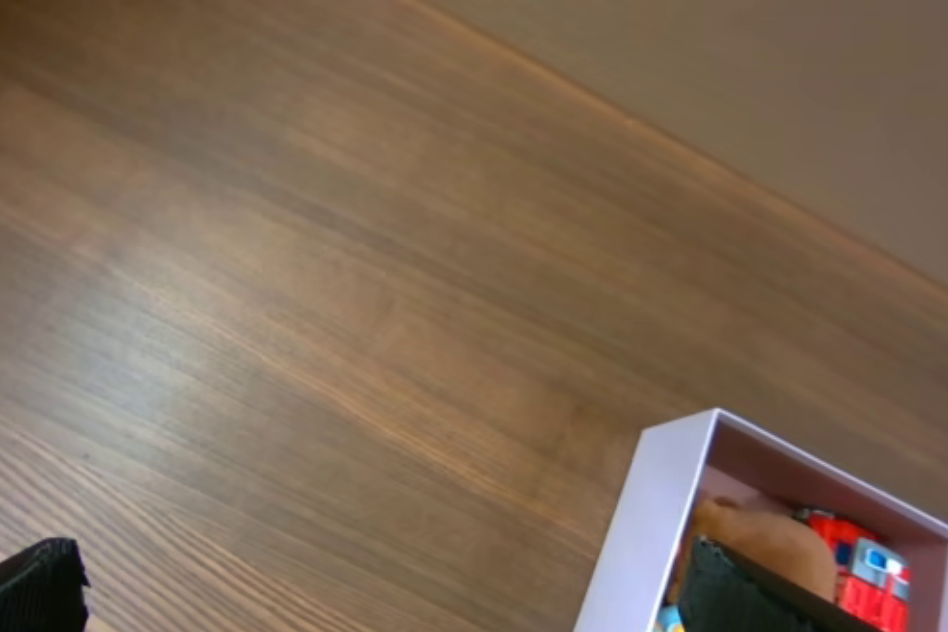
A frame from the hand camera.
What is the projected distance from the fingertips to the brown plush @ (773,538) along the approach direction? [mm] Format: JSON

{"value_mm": 238}

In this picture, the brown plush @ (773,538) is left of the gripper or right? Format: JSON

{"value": "right"}

